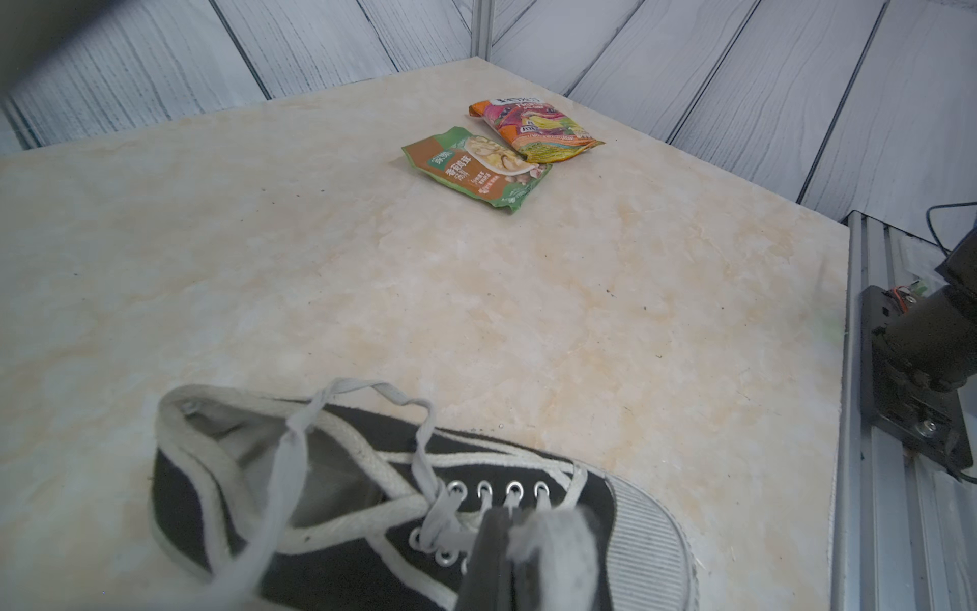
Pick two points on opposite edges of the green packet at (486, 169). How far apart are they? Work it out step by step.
True size: about 14.0 cm
Opposite edges: (418, 141), (531, 189)
Size in pixels = sqrt((531 - 418)^2 + (189 - 141)^2) = 123 px
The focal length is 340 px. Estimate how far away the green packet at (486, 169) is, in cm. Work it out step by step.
Depth = focal length * true size / size in pixels = 340 * 14.0 / 123 = 38.7 cm
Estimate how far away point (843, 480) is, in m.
0.24
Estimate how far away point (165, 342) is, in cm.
21.4
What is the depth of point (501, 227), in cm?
34.3
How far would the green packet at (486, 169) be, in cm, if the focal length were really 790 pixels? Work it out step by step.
Depth = focal length * true size / size in pixels = 790 * 14.0 / 123 = 89.9 cm
